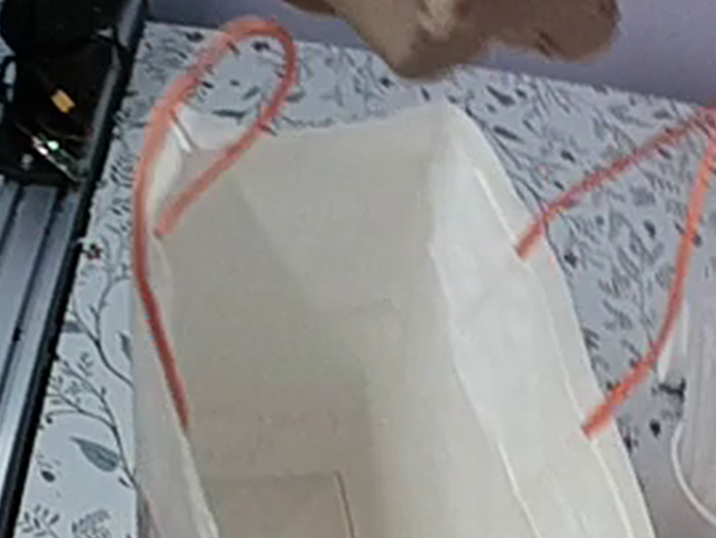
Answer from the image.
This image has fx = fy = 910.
Now find how far point (62, 520) is from point (323, 230). Use centimeters. Answer in JSON.
Answer:
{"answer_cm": 23}
Compute the depth of point (576, 30) in camera coordinates. Use centimeters. Answer in JSON.
Answer:
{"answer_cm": 20}
Compute the depth of point (602, 193) in camera coordinates. Use centimeters. Answer in JSON.
Answer:
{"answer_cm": 78}
am i right that point (62, 520) is further from camera than point (315, 222)
Answer in JSON.
Answer:
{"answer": true}
